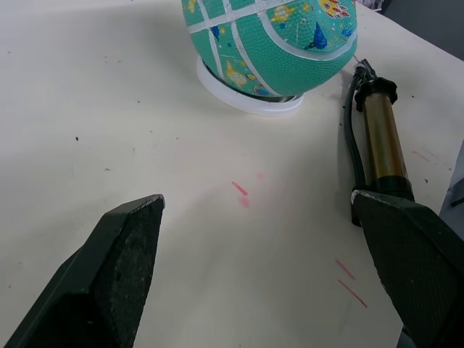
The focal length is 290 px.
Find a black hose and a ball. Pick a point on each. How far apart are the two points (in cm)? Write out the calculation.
Black hose: pixel (359, 177), depth ~ 24.0 cm
Ball: pixel (268, 47), depth ~ 19.2 cm
Difference in the image plane ~ 12.2 cm
Depth difference = 24.0 - 19.2 = 4.8 cm
Distance = sqrt(difference in the image plane**2 + depth difference**2) = sqrt(12.2**2 + 4.8**2) = 13.1 cm
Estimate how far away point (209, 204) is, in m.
0.183
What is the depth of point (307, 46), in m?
0.191
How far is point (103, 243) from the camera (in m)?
0.064
